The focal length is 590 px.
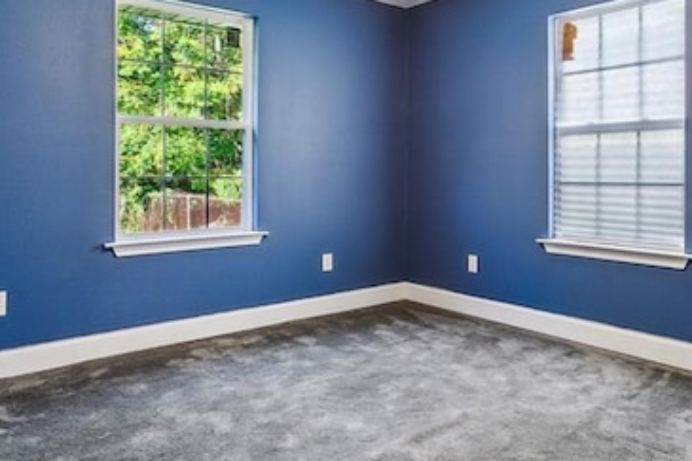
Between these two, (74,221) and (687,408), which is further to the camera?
(74,221)

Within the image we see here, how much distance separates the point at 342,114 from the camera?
440 centimetres

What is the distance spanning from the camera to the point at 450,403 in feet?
8.91

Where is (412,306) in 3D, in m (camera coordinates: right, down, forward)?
(0.53, 0.57, 4.58)

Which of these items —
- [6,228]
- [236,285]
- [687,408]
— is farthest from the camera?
[236,285]

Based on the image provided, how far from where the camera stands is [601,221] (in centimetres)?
344

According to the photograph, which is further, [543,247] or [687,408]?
[543,247]

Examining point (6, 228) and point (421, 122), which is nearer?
point (6, 228)

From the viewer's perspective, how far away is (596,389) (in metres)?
2.79

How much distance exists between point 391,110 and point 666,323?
8.39 ft

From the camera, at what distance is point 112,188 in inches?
138

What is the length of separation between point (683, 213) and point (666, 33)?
1.00 meters

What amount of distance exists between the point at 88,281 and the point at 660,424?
9.76 feet

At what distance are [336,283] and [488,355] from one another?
1.46 m

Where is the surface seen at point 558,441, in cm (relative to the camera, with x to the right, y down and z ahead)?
(83, 81, 229)

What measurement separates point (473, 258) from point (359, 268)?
2.93 feet

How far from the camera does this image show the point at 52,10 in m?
3.24

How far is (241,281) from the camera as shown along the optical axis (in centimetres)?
403

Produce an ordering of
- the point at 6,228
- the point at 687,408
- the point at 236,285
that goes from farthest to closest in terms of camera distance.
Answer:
the point at 236,285
the point at 6,228
the point at 687,408

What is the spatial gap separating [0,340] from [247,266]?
1.38 metres

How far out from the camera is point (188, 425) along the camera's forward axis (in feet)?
8.46

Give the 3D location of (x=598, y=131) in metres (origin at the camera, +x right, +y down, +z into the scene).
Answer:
(1.54, -0.60, 3.39)

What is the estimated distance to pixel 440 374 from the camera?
308cm
